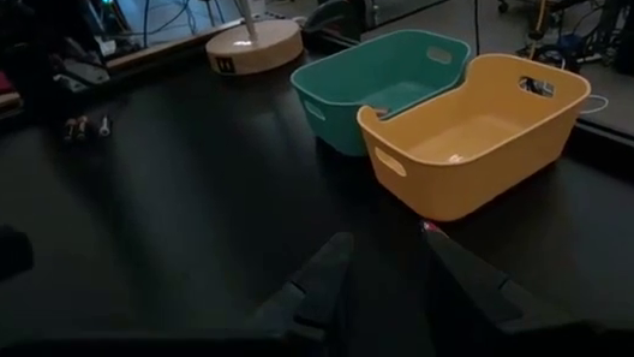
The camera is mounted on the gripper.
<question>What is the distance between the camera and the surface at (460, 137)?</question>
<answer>The surface at (460, 137) sits about 34 cm away.</answer>
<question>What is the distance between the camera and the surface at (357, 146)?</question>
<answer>The surface at (357, 146) sits about 33 cm away.</answer>
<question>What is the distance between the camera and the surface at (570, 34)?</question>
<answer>The surface at (570, 34) sits about 223 cm away.</answer>
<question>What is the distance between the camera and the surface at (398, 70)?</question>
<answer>The surface at (398, 70) sits about 43 cm away.</answer>
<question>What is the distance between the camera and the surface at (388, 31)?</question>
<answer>The surface at (388, 31) sits about 295 cm away.</answer>
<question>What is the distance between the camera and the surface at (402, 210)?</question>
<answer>The surface at (402, 210) sits about 29 cm away.</answer>
